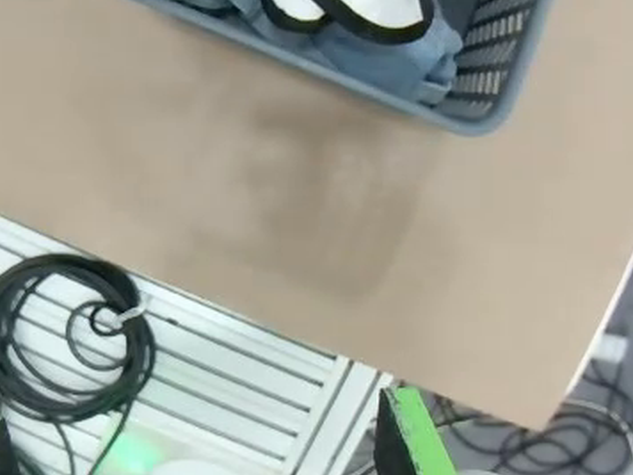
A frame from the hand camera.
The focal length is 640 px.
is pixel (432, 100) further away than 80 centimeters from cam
no
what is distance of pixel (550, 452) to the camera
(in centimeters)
Maybe 145.3 centimeters.
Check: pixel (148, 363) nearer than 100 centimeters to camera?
yes
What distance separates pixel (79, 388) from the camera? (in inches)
Roughly 23.5 inches from the viewpoint.
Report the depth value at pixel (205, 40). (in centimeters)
Looks like 41.8 centimeters.
